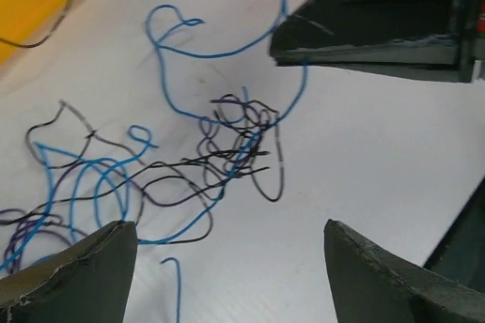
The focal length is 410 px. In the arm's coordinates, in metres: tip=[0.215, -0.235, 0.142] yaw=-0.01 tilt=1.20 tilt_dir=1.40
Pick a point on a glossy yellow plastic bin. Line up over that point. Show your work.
Glossy yellow plastic bin: pixel (12, 5)
Where the gripper would land: (156, 260)
Offset right in the image ≈ -0.095 m
Offset up in the image ≈ 0.127 m
Image right, in the arm's axes = (cos(yaw), sin(yaw)) = (cos(-0.01), sin(-0.01)) = (1.000, -0.010)
Image up, in the arm's axes = (-sin(yaw), cos(yaw)) = (0.010, 1.000)
Move = offset right * image right + offset up * image up = -0.095 * (1.000, -0.010) + 0.127 * (0.010, 1.000) = (-0.094, 0.128) m
Target = tip + move = (0.215, -0.235) + (-0.094, 0.128) = (0.121, -0.107) m
Length of the move = sqrt((-0.094)^2 + 0.128^2) = 0.159 m
Lined up to begin with (within 0.02 m)? 0.159 >= 0.02, so no
